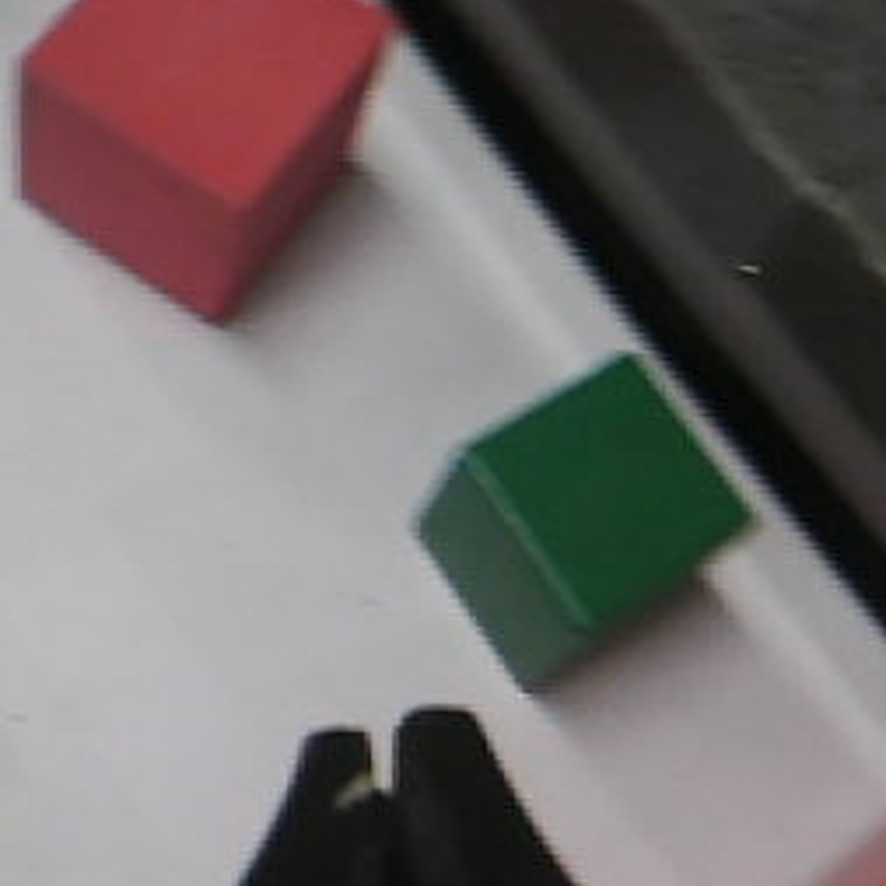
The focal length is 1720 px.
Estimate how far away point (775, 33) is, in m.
0.35
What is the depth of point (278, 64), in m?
0.37
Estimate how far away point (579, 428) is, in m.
0.36
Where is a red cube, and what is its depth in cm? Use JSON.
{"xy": [194, 92], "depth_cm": 36.4}
